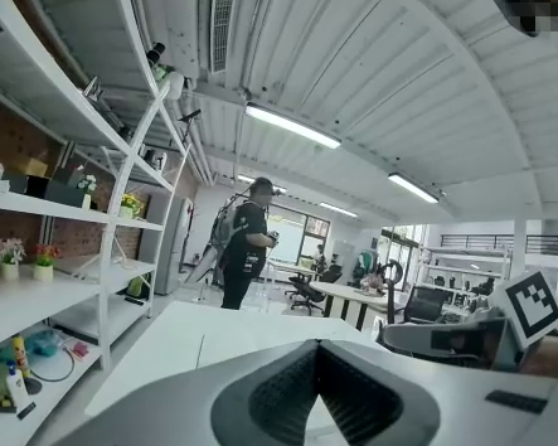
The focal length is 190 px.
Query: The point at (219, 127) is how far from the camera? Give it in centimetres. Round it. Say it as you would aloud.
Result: three hundred twenty-five centimetres
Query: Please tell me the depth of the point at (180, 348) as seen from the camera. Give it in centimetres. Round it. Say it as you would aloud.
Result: forty centimetres
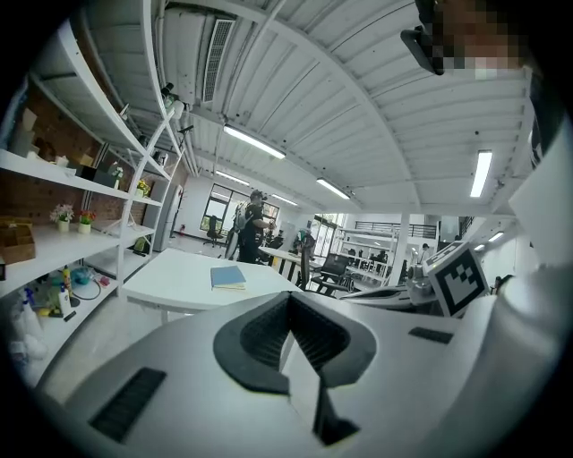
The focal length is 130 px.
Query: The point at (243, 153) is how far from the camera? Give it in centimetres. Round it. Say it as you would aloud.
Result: three hundred seventeen centimetres
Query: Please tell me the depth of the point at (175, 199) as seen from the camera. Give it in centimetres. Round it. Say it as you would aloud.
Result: two hundred thirty-four centimetres
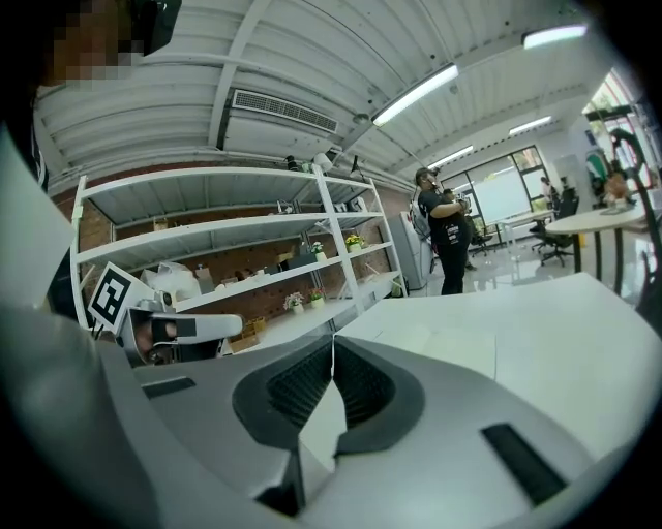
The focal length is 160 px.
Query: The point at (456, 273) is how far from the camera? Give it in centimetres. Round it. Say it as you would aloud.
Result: one hundred thirty-one centimetres
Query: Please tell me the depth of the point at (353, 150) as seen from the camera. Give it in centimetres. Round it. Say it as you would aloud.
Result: two hundred sixty centimetres
